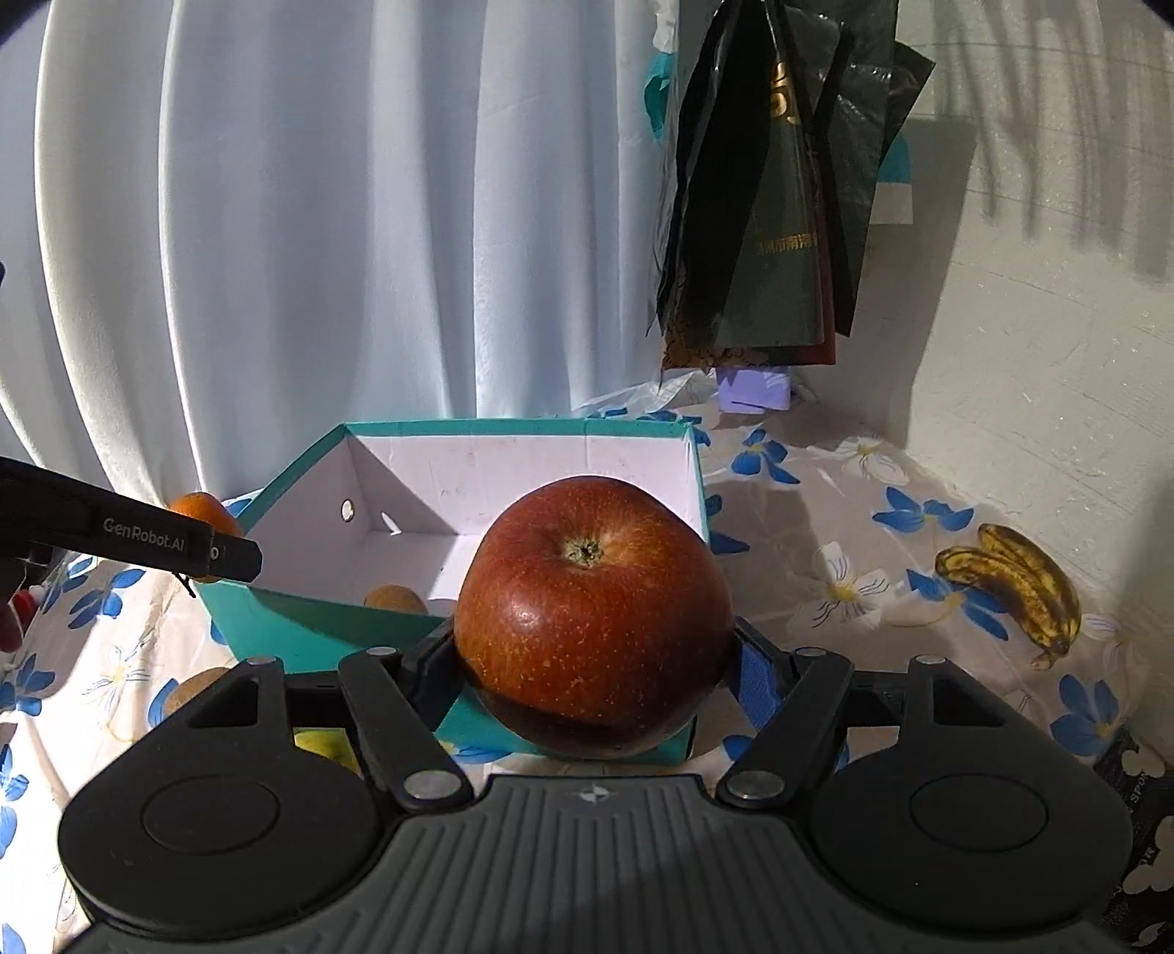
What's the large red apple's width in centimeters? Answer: 5.8 centimeters.
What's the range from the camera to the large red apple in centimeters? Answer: 9.8 centimeters.
